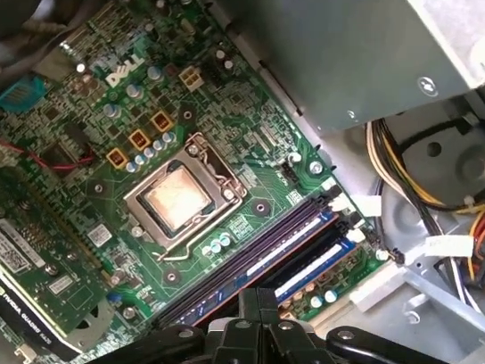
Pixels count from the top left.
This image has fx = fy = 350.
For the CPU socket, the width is 6.7 centimetres.
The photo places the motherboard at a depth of 22.3 centimetres.
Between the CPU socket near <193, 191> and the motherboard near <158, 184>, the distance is 2.3 centimetres.
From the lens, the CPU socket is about 22.3 centimetres away.
